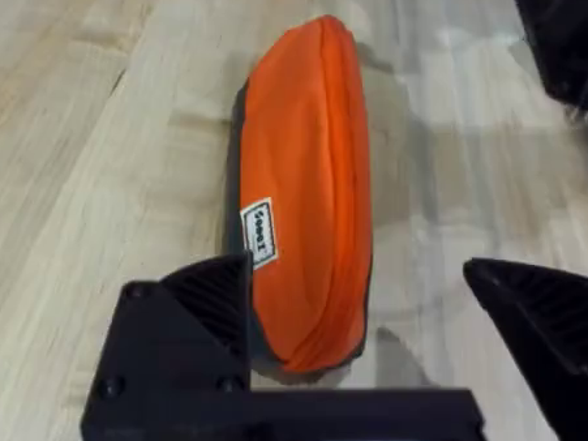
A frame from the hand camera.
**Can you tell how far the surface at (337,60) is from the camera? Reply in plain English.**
Around 24.7 cm.

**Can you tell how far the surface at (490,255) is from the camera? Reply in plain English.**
Around 34.5 cm.

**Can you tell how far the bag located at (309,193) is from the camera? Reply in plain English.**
Around 22.3 cm.

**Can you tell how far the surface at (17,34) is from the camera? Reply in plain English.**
Around 33.5 cm.

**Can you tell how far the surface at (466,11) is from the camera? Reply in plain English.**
Around 51.8 cm.

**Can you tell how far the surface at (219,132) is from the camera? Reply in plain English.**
Around 33.8 cm.

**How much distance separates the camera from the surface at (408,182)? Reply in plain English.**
Roughly 36.2 cm.

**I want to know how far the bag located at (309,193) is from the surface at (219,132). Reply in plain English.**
It's about 13.9 cm.

